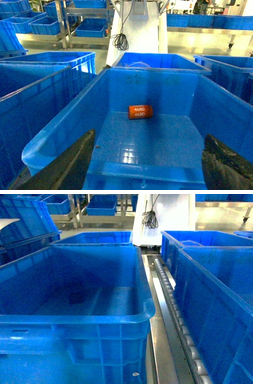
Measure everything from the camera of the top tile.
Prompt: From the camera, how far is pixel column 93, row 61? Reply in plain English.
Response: 0.965m.

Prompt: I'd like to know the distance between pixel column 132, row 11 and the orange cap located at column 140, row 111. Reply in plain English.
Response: About 0.962m.

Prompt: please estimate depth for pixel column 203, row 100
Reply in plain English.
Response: Its depth is about 0.470m.

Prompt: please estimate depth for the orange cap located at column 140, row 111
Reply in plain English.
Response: 0.527m from the camera.

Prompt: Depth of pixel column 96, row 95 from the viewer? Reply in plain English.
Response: Looks like 0.399m.

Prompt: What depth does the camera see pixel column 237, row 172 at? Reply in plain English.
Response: That's 0.068m.

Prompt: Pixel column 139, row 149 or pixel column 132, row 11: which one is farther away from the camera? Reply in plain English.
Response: Pixel column 132, row 11 is the more distant one.

